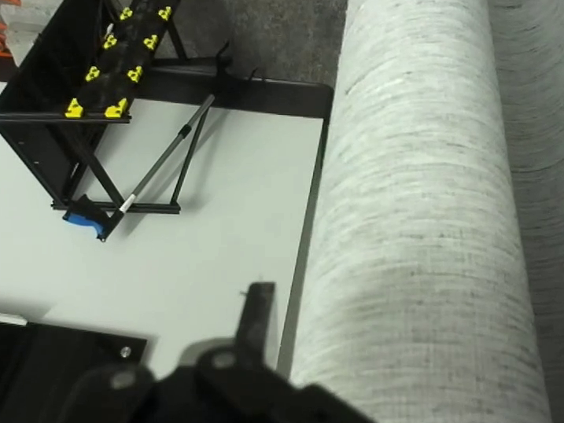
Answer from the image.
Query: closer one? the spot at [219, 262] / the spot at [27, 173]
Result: spot at [219, 262]
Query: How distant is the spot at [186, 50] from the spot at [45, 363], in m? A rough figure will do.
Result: 1.1
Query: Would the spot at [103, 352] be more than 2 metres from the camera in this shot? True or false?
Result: false
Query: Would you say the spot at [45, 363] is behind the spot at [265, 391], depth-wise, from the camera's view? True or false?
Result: true
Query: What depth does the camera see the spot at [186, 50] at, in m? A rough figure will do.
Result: 2.0
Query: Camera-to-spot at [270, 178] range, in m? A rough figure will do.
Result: 1.8
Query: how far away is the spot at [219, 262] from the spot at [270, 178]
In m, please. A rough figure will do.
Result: 0.3
